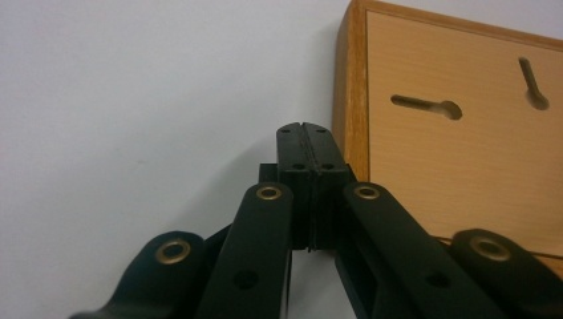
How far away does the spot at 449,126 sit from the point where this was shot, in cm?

11.4 centimetres

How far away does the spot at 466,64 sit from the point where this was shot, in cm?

13.0 centimetres

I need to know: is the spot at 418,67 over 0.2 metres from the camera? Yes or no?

no

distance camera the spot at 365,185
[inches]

3.0 inches

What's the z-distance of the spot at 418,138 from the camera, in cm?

10.9 centimetres

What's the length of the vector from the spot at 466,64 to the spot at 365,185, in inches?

3.8 inches

